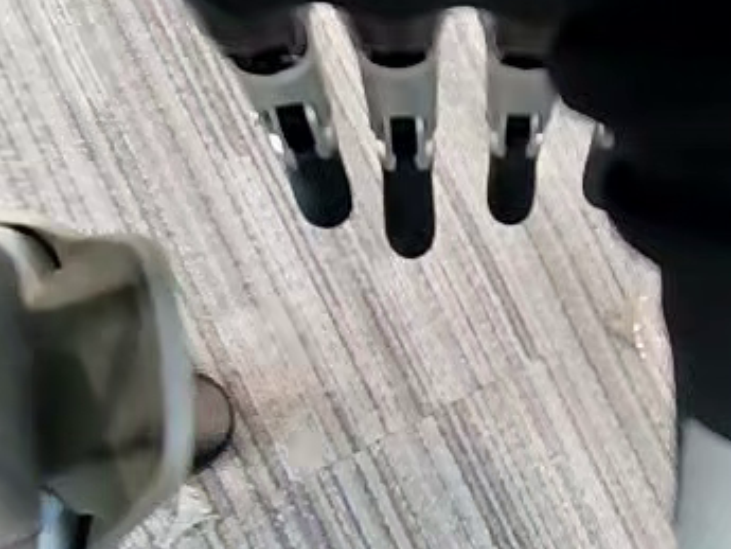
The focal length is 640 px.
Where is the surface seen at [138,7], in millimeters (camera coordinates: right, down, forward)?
(-136, -163, 452)

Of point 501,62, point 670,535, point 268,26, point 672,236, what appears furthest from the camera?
point 670,535

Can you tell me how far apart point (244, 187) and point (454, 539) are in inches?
10.11

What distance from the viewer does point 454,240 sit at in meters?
0.454

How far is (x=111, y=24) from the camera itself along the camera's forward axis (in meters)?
0.443

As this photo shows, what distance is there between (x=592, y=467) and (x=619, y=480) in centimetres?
2.4

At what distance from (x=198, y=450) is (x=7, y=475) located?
0.287 m

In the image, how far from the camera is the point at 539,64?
12.7 centimetres

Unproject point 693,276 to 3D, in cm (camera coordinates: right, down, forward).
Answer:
(2.7, 0.0, 5.0)

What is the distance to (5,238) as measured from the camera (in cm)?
9.4

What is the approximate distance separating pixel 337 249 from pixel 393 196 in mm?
259

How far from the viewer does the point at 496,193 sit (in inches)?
6.87

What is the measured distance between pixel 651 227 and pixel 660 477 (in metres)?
0.447

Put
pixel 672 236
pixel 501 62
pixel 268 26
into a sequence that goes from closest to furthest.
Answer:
pixel 672 236 → pixel 268 26 → pixel 501 62

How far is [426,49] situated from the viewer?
5.08 inches

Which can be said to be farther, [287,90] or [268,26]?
[287,90]

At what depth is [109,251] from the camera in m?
0.089

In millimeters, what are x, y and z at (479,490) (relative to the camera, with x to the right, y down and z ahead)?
(73, 139, 393)

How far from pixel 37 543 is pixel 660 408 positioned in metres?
0.453

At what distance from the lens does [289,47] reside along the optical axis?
0.411 feet

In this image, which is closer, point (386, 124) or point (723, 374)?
point (723, 374)

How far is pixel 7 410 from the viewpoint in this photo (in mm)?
81

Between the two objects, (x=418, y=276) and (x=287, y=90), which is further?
(x=418, y=276)
